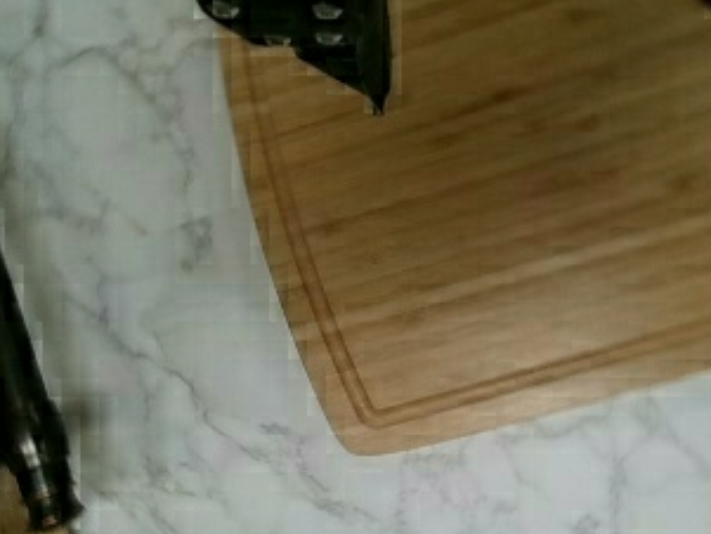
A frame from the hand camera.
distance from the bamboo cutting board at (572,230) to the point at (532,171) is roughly four centimetres
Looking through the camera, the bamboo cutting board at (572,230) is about thirty-eight centimetres away.
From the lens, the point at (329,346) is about forty centimetres away.
